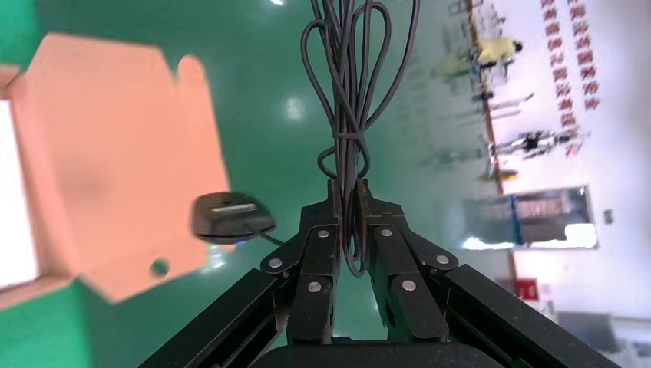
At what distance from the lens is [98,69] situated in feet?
1.277

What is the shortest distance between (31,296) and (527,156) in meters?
4.426

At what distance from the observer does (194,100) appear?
48.2cm

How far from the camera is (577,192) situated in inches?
144.81

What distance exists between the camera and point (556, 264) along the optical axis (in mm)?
3836

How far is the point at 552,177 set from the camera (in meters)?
3.777

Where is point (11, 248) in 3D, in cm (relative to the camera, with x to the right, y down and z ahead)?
(-34.6, 6.7, 36.2)

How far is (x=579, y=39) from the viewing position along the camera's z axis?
3523mm

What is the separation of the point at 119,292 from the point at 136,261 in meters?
0.039

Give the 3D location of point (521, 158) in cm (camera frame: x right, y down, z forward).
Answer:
(227.5, -34.6, 390.4)

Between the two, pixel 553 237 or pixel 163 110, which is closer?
pixel 163 110

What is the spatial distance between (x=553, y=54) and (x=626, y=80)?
2.406 feet

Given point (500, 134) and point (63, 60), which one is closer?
point (63, 60)

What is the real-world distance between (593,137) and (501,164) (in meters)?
0.925

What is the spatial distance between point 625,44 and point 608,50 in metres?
0.135

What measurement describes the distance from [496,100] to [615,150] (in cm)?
130.2

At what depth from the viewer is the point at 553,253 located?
384.2 centimetres

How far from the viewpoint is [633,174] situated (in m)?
3.441

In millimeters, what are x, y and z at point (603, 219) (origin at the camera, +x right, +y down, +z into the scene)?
(2987, 347, 3595)

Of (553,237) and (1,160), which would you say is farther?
(553,237)

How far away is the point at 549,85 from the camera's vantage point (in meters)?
3.697
